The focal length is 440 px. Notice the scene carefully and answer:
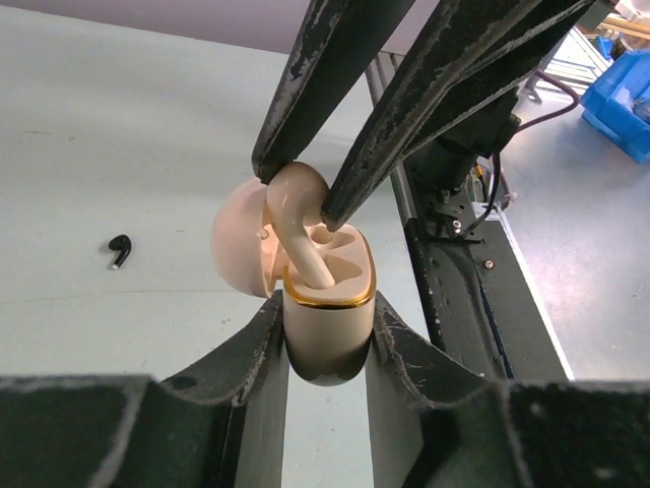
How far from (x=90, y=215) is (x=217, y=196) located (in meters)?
0.118

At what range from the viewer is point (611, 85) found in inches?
27.94

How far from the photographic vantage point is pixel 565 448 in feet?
0.098

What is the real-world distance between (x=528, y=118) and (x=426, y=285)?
427mm

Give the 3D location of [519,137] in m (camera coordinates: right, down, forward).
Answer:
(0.297, -0.162, 0.656)

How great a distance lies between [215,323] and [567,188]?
0.508m

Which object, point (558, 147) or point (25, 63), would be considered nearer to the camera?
point (25, 63)

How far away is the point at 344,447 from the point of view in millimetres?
325

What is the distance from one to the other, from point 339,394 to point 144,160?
0.314 metres

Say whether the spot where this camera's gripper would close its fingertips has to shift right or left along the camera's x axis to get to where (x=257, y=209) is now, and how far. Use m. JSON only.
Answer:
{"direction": "left", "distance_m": 0.017}

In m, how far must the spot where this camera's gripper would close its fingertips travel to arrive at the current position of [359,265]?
0.045

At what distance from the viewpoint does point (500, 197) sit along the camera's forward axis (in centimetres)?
55.0

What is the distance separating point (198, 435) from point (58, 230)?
40.8 centimetres

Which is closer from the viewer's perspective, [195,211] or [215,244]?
[215,244]

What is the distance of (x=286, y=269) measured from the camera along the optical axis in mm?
104

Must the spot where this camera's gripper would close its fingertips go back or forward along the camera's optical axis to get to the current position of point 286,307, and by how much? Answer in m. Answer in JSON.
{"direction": "back", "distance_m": 0.045}

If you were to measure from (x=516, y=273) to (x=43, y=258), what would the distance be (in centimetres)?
45.7

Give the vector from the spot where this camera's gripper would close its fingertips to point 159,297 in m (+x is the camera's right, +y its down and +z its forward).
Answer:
(-0.141, 0.026, 0.221)

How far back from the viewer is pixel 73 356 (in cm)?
32.5

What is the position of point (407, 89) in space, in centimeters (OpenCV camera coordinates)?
(1.5, -2.8, 7.9)

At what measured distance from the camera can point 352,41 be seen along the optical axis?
0.085m

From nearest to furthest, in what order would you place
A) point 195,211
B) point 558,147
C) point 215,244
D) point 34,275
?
point 215,244 → point 34,275 → point 195,211 → point 558,147

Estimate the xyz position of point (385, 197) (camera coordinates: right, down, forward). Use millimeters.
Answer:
(71, -54, 512)

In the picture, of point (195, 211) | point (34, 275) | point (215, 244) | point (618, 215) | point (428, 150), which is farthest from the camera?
point (618, 215)

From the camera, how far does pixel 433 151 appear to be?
0.494m

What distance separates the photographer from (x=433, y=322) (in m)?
0.411

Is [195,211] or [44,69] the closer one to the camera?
[195,211]
